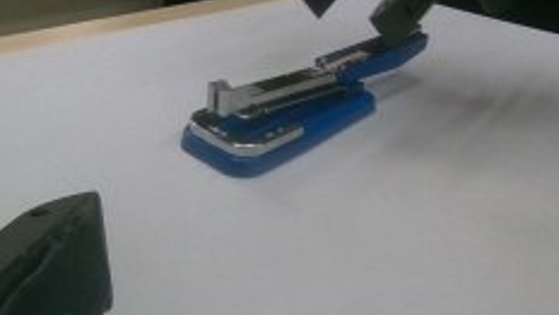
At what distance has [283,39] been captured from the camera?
0.478 m

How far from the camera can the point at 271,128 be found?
0.293 m

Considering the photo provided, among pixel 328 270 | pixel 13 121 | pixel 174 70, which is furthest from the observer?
pixel 174 70

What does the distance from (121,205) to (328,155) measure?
0.394 feet

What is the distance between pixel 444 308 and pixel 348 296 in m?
0.039

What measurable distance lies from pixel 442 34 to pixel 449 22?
0.182 feet

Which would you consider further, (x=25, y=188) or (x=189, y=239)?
(x=25, y=188)

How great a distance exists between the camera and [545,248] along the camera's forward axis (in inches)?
9.63

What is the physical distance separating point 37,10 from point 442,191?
1271 mm

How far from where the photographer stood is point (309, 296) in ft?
0.679

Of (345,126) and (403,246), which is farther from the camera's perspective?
(345,126)

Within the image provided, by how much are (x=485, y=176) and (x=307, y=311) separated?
0.155 metres

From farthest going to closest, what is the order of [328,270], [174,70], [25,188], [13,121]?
[174,70], [13,121], [25,188], [328,270]

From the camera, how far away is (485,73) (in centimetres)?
44.9

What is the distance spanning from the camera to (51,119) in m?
0.318

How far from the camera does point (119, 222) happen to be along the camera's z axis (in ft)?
0.786

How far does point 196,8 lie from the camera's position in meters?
0.561

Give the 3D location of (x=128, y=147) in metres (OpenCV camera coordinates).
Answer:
(-0.084, -0.005, 0.296)

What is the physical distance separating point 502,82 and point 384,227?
24.8 cm

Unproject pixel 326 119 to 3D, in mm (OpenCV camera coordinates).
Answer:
(29, -23, 323)

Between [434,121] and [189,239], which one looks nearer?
[189,239]

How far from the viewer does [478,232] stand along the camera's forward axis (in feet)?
0.827

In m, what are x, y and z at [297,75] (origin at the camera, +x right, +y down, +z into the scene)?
(0.011, -0.050, 0.324)
